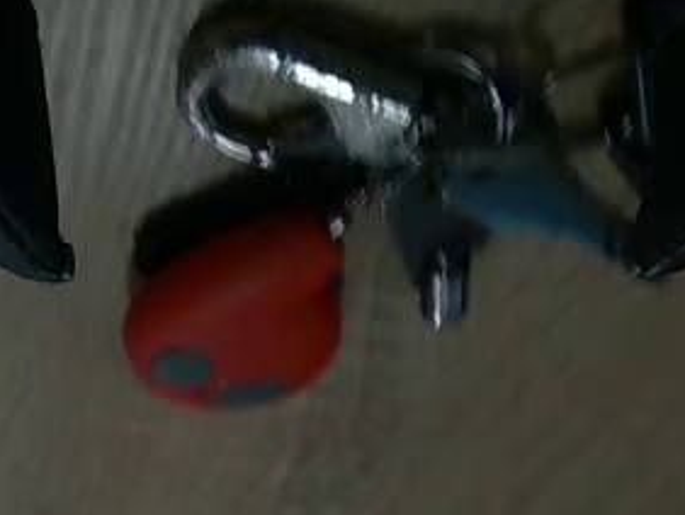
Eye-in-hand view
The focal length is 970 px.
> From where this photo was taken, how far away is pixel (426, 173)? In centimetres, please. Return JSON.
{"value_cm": 16.0}
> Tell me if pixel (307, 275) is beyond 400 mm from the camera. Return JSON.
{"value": false}
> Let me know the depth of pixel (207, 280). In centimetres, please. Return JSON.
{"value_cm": 16.4}
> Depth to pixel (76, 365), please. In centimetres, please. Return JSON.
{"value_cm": 19.7}
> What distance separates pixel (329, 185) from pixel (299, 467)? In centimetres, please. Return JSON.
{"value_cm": 8.7}
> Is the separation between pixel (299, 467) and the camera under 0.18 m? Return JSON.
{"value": false}
